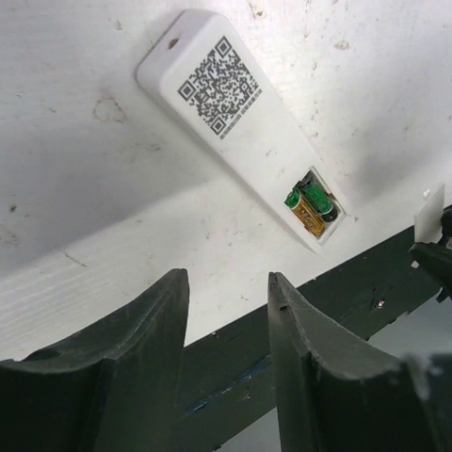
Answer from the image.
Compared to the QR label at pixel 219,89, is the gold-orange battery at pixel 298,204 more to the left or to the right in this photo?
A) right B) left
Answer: A)
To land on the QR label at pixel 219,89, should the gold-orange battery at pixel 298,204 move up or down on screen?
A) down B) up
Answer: B)
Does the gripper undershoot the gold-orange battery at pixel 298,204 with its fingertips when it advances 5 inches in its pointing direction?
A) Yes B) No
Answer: B)
